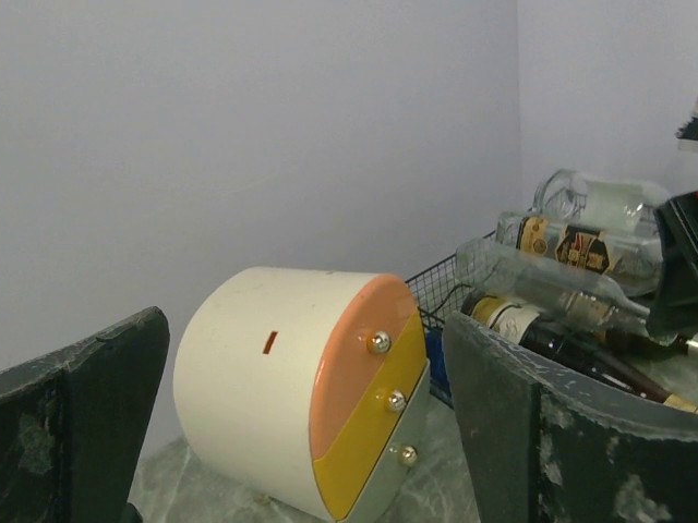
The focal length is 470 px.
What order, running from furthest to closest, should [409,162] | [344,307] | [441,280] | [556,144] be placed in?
[556,144], [409,162], [441,280], [344,307]

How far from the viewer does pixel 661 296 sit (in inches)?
15.09

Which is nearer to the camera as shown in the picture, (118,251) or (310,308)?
(310,308)

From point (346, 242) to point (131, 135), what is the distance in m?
0.343

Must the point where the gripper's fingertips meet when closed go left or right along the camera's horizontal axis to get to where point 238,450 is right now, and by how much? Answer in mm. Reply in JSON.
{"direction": "left", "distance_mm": 86}

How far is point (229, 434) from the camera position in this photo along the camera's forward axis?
16.36 inches

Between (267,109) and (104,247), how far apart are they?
10.50 inches

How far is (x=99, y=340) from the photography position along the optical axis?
108mm

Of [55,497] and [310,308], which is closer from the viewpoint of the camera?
[55,497]

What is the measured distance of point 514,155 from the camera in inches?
35.26

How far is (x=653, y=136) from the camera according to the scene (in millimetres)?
713

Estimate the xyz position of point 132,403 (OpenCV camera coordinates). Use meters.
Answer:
(-0.056, 0.037, 0.118)

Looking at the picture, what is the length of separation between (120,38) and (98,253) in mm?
240

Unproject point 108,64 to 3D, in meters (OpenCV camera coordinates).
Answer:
(-0.260, -0.213, 0.492)

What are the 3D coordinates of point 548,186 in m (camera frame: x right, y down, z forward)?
(0.289, -0.109, 0.700)

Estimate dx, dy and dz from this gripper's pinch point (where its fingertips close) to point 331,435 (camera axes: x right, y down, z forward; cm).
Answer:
(0.0, 12.2, 23.0)

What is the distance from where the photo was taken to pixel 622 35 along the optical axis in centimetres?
68.9

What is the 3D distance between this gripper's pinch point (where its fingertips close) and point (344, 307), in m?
0.260

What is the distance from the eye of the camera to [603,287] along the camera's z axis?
20.18 inches

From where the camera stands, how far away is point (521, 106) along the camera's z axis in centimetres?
86.5

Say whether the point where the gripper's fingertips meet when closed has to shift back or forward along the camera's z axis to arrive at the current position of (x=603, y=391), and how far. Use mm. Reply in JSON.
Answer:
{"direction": "back", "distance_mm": 61}

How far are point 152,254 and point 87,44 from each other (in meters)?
0.241

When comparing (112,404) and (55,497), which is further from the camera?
(112,404)

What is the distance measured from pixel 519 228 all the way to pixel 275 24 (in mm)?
413

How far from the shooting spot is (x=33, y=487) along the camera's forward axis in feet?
0.252

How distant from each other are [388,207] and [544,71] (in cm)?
35.3

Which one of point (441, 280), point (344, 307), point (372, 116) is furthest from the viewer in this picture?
point (372, 116)
